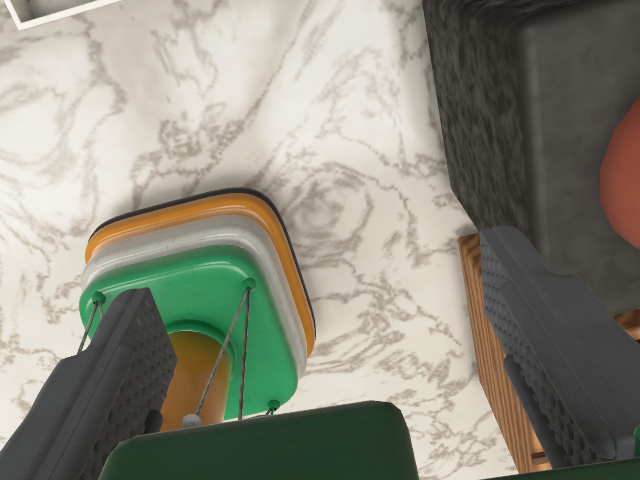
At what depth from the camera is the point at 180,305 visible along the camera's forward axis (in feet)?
3.420

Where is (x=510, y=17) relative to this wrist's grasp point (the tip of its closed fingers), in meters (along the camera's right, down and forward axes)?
(0.225, -0.280, 0.470)

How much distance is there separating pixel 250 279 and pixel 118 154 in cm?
46.1

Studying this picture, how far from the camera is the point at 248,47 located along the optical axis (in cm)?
110.5

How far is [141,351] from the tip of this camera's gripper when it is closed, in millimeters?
52

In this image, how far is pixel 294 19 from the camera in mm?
1083

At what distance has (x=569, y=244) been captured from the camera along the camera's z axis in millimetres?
717

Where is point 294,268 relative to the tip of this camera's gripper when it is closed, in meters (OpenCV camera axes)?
(-0.059, 0.048, 1.066)

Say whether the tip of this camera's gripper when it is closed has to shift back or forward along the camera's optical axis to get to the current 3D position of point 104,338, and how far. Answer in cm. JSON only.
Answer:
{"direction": "back", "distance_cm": 2.4}

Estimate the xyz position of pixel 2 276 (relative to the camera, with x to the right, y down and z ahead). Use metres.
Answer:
(-0.802, 0.092, 1.343)

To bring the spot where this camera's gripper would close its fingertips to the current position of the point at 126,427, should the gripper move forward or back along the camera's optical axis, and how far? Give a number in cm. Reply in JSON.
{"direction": "back", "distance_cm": 3.1}

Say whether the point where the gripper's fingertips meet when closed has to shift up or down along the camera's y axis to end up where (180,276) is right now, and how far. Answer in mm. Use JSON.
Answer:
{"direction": "down", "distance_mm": 52}

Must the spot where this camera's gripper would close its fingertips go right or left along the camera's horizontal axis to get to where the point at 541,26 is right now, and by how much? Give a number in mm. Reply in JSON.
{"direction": "right", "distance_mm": 245}

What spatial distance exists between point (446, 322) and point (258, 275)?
650 mm

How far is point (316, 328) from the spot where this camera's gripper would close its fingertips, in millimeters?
1315

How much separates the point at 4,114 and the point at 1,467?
1.264 m

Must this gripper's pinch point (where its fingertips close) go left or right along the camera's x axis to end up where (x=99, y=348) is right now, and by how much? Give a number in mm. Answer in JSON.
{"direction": "left", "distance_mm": 53}

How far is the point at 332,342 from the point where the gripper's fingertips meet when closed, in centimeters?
134.8

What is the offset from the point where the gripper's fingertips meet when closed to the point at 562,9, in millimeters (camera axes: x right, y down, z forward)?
(268, -272, 430)

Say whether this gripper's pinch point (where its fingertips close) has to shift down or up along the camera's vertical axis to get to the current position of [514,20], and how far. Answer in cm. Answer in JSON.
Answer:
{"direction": "up", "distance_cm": 27.1}
